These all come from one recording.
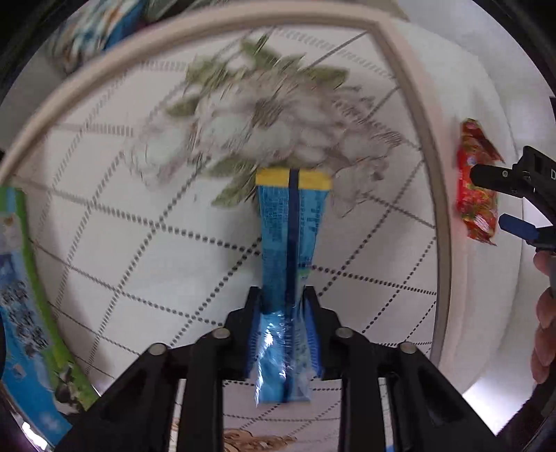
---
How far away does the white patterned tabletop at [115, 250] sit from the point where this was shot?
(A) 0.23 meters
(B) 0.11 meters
B
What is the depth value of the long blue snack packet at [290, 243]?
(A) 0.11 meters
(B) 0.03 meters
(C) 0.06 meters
A
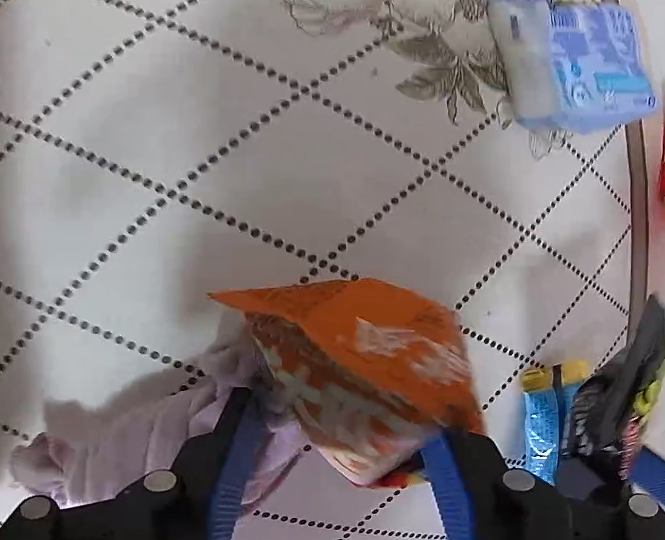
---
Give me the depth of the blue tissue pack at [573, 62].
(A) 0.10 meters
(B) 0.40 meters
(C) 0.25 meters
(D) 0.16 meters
D
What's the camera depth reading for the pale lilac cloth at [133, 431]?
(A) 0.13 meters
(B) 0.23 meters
A
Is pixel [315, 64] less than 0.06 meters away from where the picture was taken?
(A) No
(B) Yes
A
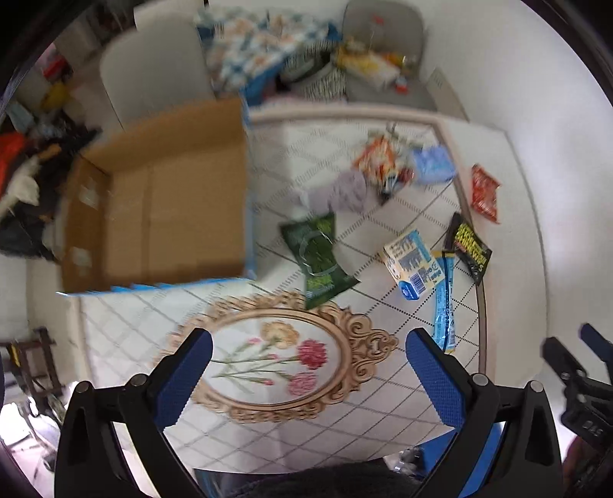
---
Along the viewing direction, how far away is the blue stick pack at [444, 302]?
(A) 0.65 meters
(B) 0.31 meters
B
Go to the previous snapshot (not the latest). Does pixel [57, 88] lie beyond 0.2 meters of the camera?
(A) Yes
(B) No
B
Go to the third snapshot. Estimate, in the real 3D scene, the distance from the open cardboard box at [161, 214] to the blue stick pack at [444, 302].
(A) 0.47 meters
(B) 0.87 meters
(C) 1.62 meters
A
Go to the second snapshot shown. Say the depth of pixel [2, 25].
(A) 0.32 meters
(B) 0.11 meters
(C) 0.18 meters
B
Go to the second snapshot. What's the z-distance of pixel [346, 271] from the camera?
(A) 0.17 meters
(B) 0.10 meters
A
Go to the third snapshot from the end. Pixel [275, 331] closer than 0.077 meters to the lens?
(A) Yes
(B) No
B
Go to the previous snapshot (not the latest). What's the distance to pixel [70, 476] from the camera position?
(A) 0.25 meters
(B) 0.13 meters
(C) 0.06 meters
B
